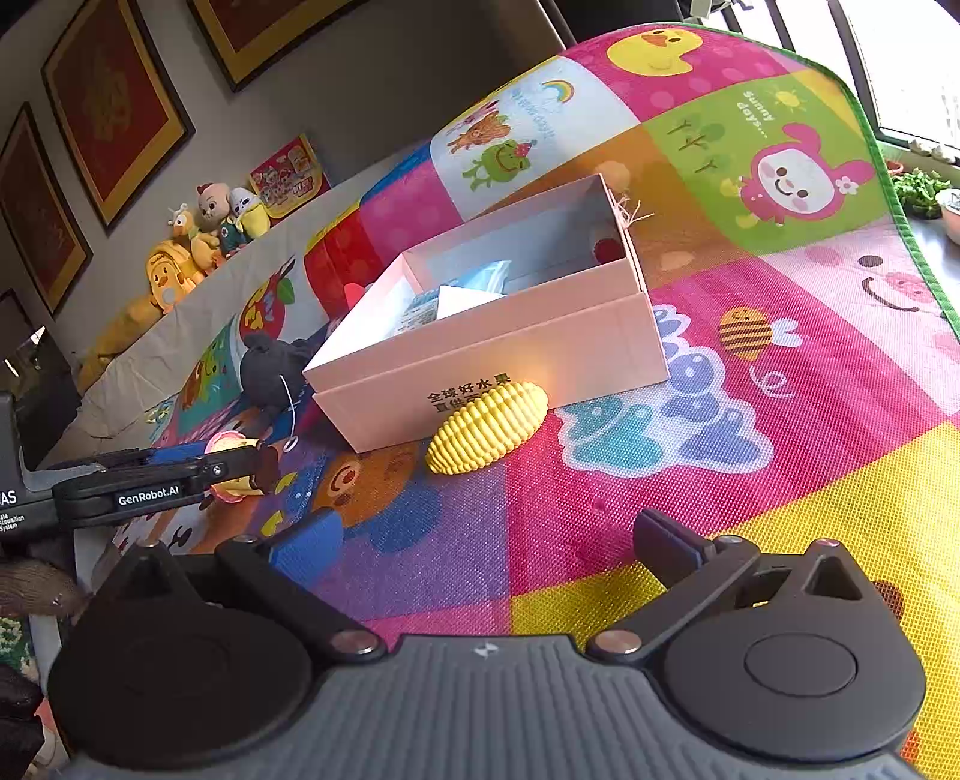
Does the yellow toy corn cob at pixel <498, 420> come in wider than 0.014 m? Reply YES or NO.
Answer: YES.
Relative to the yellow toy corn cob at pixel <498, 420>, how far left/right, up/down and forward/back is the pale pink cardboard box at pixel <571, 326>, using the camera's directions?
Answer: 0.034 m right, 0.044 m up, 0.006 m back.
